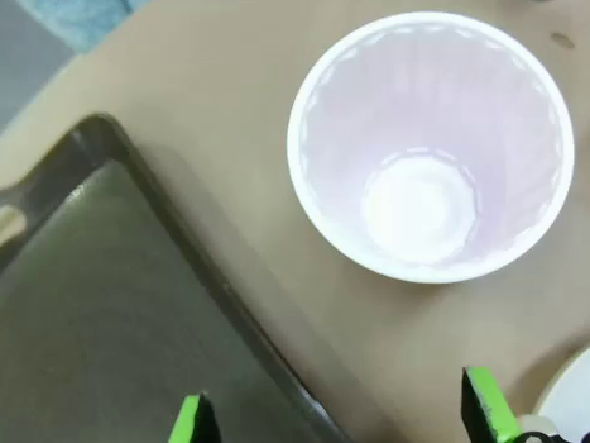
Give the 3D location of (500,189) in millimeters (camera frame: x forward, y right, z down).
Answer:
(204, 99, -15)

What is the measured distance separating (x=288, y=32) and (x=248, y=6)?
3.8 cm

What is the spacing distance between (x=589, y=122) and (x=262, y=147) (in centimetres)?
21.1

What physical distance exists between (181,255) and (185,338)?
4.4cm

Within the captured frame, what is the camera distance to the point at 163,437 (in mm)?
223

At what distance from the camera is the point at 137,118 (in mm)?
280

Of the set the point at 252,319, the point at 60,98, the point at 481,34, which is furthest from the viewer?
the point at 60,98

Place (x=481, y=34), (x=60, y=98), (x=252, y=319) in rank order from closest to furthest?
(x=481, y=34)
(x=252, y=319)
(x=60, y=98)

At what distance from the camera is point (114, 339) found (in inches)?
9.27

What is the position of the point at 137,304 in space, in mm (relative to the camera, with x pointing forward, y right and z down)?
(235, -85, 45)

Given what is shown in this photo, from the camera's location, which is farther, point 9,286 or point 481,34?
point 9,286

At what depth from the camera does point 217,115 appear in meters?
0.274

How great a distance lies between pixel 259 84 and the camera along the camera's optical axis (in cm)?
27.6

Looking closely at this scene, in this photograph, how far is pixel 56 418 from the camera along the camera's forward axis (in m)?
0.236

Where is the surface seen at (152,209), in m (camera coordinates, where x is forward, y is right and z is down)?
(0.250, -0.081, -0.007)

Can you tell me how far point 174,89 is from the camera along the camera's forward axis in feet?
0.925

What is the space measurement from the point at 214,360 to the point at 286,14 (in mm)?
220

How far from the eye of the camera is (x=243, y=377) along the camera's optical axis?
0.718 feet

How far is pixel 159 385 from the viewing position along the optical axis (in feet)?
0.744

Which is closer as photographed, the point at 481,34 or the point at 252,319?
the point at 481,34

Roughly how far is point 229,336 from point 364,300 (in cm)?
7.4

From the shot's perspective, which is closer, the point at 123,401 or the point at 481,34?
the point at 481,34

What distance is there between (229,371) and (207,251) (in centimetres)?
7.0
